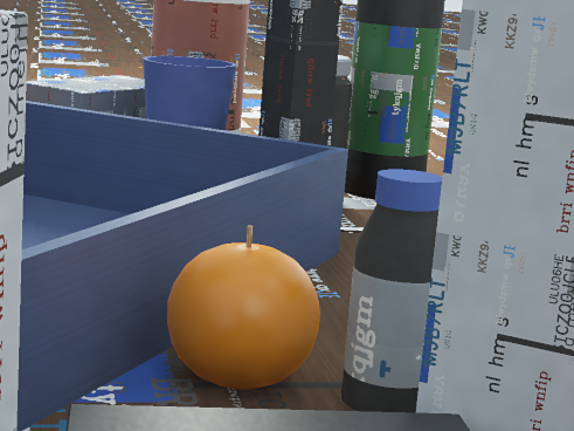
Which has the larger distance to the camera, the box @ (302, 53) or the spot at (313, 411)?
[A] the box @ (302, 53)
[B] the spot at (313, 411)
[A]
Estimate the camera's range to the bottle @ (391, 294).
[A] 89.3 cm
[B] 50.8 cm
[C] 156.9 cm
[B]
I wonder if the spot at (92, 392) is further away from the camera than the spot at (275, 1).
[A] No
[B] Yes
[A]
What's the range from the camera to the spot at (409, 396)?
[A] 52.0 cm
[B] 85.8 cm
[A]
